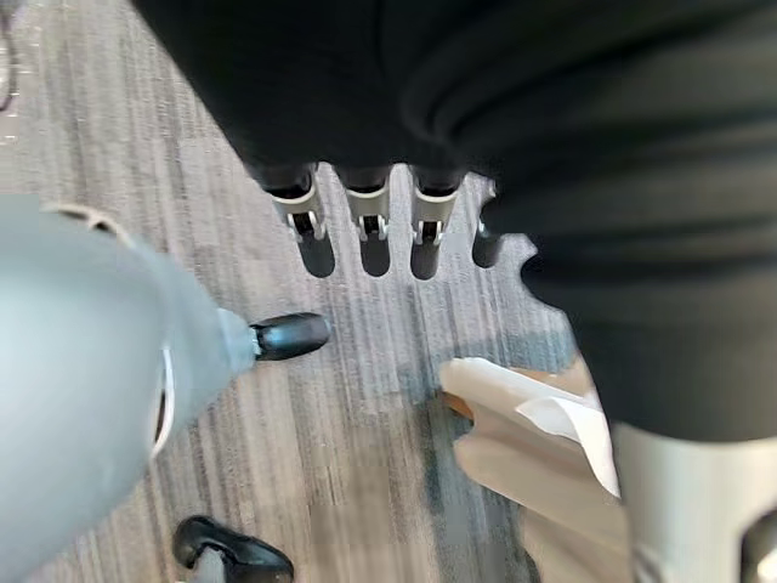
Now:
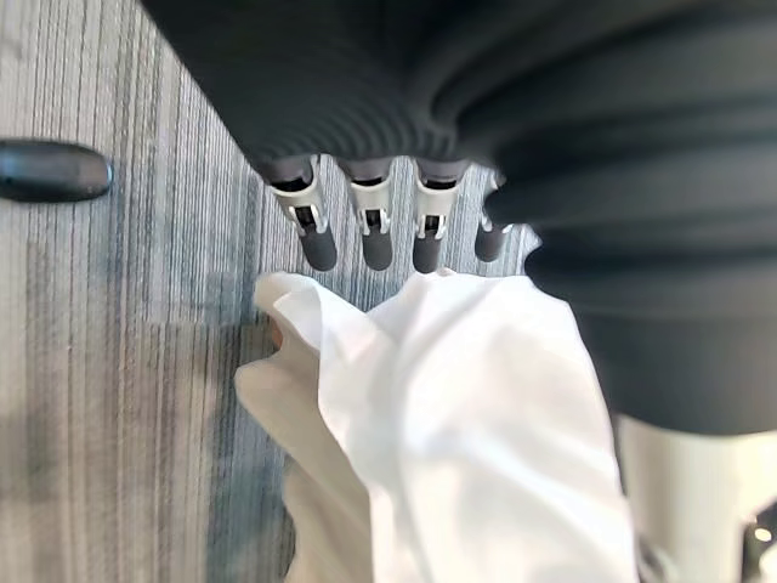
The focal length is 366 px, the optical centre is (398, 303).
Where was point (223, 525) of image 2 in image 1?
[452, 573]
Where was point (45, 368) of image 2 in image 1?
[312, 463]
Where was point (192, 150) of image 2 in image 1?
[367, 281]
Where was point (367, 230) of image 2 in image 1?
on the gripper
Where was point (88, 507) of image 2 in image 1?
[355, 565]
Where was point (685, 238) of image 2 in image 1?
on the gripper
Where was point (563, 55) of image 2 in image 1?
on the gripper
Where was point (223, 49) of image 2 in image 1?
on the gripper
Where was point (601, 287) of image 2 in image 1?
on the gripper
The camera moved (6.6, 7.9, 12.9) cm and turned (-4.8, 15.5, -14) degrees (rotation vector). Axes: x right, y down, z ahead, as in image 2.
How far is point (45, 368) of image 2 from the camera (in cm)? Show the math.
Same point in image 1: (312, 463)
Lens distortion: small
Without the rotation = (312, 463) rotated by (4.8, -15.5, 14) degrees = (165, 405)
Parallax in x = 165 - 45 = 120 px
Pixels from centre = 165 - 398 = -233 px
Depth = (focal length · move right - pixels from centre · move ahead) / parallax = (366 · 6.6 - (-233) · 12.9) / 120 = (2415.6 - (-3005.7)) / 120 = 5421.3 / 120 = 45.2 cm
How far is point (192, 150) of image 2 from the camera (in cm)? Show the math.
Same point in image 1: (367, 281)
Lens distortion: small
Without the rotation = (367, 281) rotated by (4.8, -15.5, 14) degrees = (273, 228)
Parallax in x = 273 - 192 = 81 px
Pixels from centre = 273 - 398 = -125 px
Depth = (focal length · move right - pixels from centre · move ahead) / parallax = (366 · 6.6 - (-125) · 12.9) / 81 = (2415.6 - (-1612.5)) / 81 = 4028.1 / 81 = 49.7 cm
